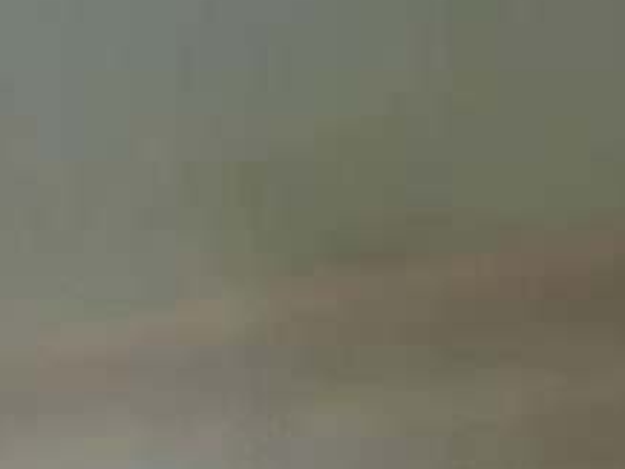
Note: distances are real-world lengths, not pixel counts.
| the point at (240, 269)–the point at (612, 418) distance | 364 millimetres |
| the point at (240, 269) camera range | 782 millimetres |
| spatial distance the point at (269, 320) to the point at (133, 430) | 128 millimetres |
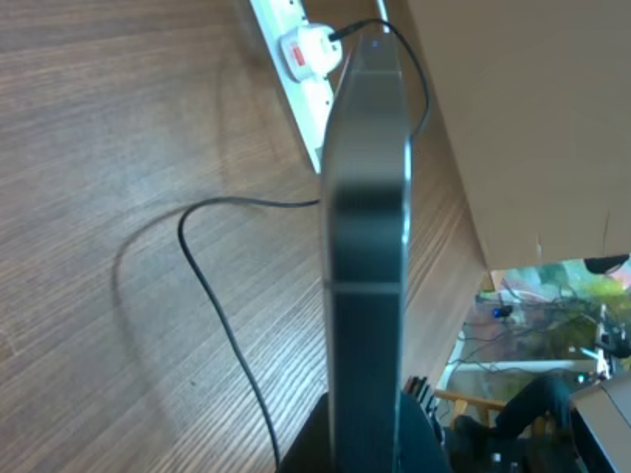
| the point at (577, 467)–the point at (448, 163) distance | 758 millimetres |
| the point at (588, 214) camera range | 827 millimetres |
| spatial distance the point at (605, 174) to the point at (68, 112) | 768 millimetres |
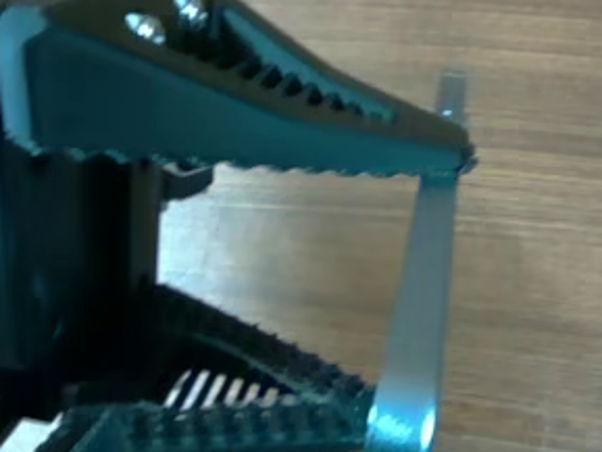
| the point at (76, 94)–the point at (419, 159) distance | 61 millimetres |
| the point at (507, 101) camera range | 387 millimetres |
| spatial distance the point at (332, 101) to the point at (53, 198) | 59 millimetres |
